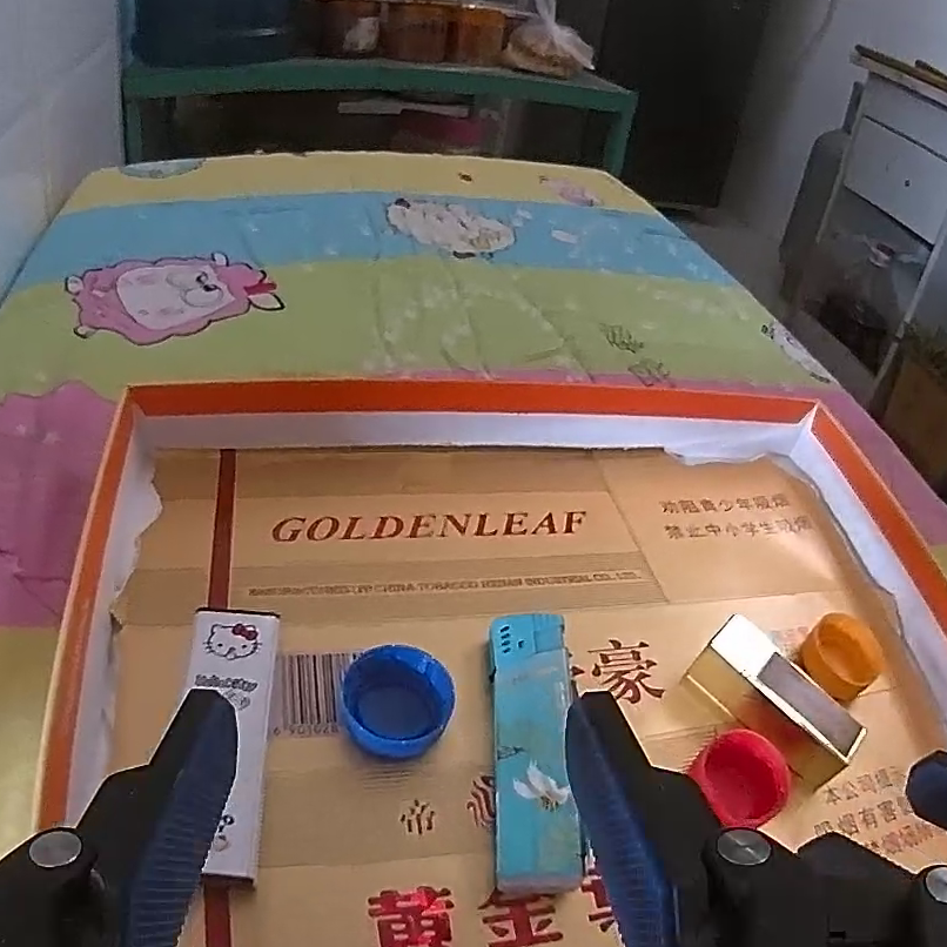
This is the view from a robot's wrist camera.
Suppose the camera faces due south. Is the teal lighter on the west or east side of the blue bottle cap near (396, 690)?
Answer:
West.
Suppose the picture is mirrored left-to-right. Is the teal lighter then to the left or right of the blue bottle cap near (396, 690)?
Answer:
Left.
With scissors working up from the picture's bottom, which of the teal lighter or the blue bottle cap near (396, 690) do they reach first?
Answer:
The teal lighter.
